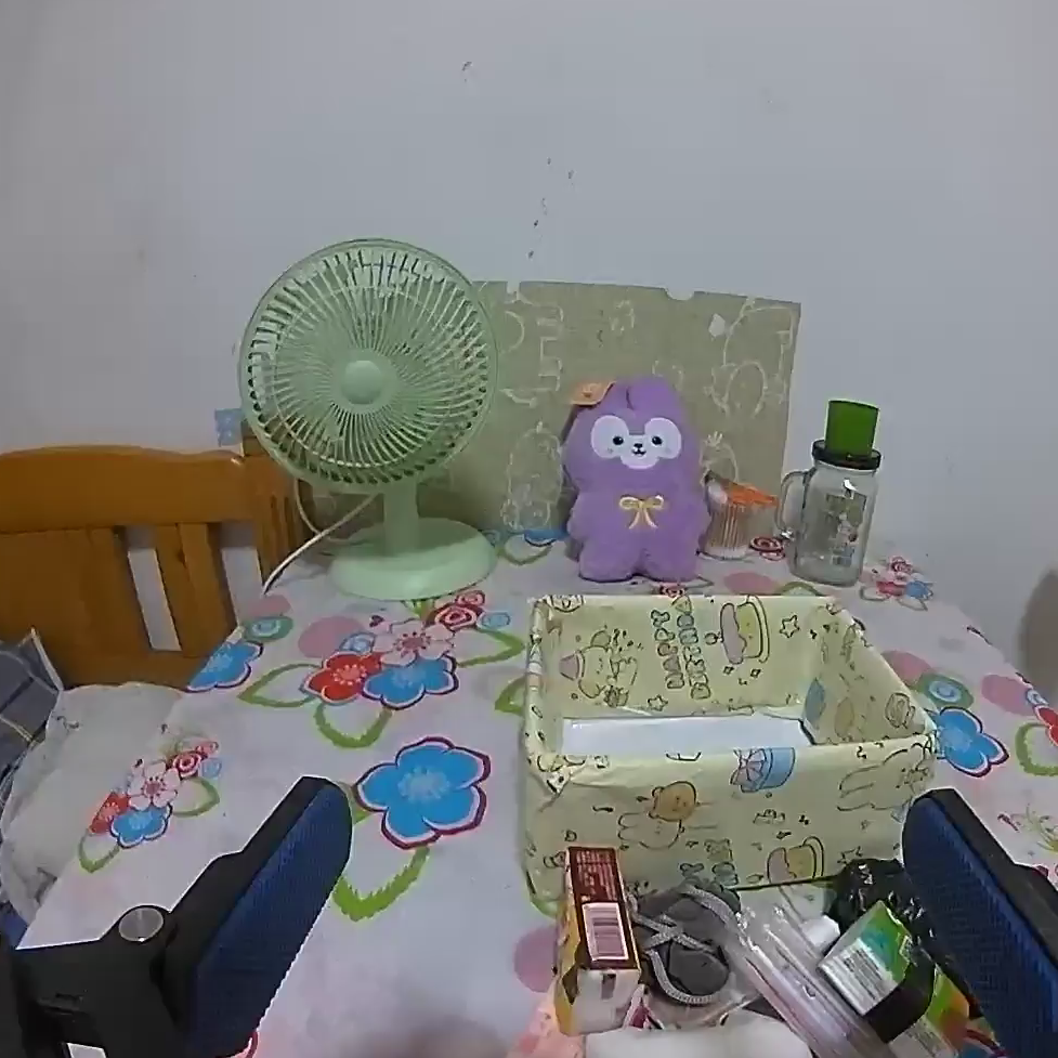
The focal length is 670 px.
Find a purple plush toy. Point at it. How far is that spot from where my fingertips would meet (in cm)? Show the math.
Where the fingertips would meet: at (621, 767), depth ≈ 13.1 cm
Purple plush toy: at (630, 455), depth ≈ 64.2 cm
Forward = object depth - fingertip depth = 64.2 - 13.1 = 51.1 cm
Right of the fingertips ≈ 0.8 cm
Down from the fingertips ≈ -16.9 cm
Distance = sqrt(forward^2 + right^2 + down^2) = sqrt(51.1^2 + 0.8^2 + (-16.9)^2) = 53.8 cm
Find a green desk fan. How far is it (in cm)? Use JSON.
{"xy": [373, 342], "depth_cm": 45.8}
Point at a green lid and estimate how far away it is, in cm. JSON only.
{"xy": [847, 420], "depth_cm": 61.2}
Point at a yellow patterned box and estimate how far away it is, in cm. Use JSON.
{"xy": [763, 817], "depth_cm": 29.0}
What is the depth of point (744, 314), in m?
0.686
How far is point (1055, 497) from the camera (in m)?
0.808
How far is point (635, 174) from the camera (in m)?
0.609
